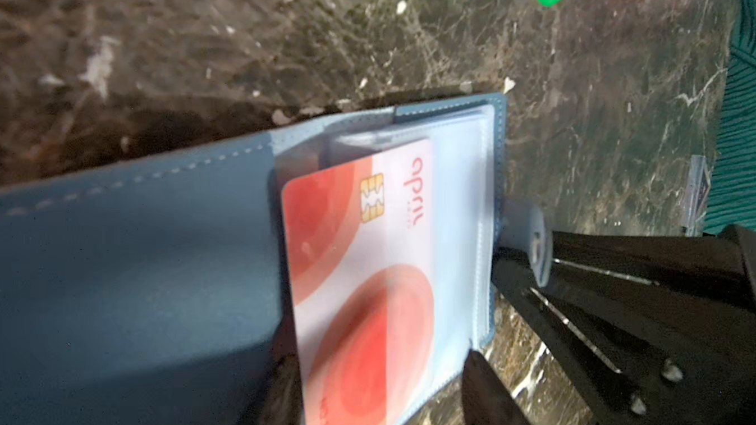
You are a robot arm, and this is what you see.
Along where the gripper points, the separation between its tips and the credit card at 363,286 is 1 centimetre.
